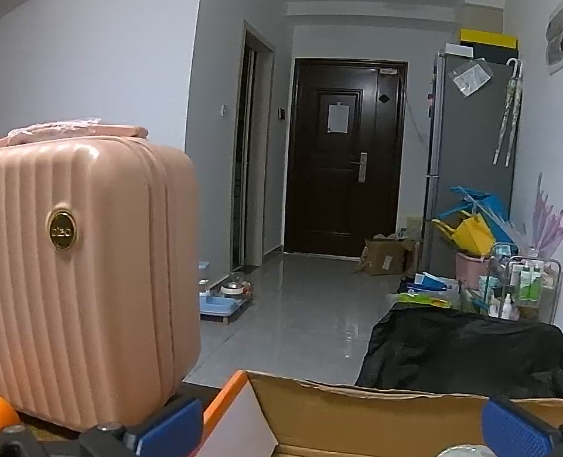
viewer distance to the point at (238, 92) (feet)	10.7
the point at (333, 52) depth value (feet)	14.2
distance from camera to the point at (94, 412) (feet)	0.9
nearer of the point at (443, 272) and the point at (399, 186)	point at (443, 272)
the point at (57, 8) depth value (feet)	8.8
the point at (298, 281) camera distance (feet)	12.0
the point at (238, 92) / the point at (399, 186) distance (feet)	6.5
